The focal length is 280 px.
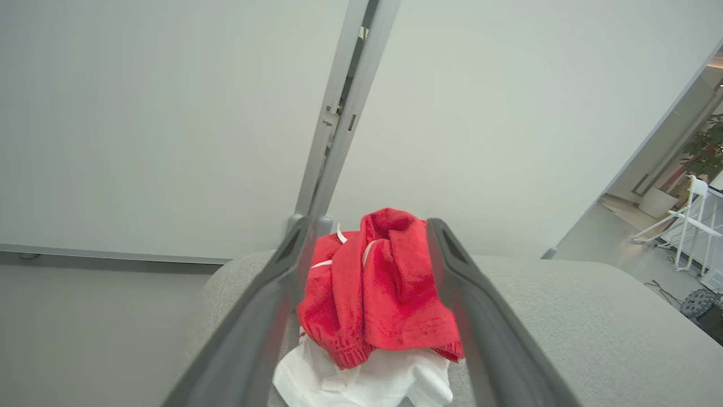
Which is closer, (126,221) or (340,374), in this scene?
(340,374)

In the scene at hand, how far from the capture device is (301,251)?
0.091 metres

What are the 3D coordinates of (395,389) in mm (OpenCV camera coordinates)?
(30, 162, 238)

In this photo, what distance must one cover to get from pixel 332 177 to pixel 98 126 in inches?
17.40

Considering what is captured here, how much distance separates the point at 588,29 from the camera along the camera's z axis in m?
0.596

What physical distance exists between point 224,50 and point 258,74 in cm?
6.3

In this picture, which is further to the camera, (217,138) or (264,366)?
(217,138)

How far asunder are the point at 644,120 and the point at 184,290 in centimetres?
138.3

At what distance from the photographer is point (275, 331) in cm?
7.2

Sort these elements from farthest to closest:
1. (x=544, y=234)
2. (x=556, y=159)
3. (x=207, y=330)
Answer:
(x=544, y=234) > (x=556, y=159) > (x=207, y=330)

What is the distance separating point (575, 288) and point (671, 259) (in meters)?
3.002

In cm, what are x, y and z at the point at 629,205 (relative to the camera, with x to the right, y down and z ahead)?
(351.7, 3.2, 349.9)

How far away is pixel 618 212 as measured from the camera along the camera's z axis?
3.192 metres

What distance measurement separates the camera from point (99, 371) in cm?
46.1

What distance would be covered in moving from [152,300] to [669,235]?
3.840 meters

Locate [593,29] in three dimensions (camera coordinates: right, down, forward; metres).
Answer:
(0.528, -0.394, 0.599)

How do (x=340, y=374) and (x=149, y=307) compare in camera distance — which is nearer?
(x=340, y=374)

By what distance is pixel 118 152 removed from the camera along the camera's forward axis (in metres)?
0.494

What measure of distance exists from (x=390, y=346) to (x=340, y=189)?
1.645 ft

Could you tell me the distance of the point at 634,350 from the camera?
0.433 metres

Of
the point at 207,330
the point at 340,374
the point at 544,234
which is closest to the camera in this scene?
the point at 340,374

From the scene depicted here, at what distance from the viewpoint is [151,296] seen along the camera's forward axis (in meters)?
0.610

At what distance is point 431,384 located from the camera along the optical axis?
0.785ft
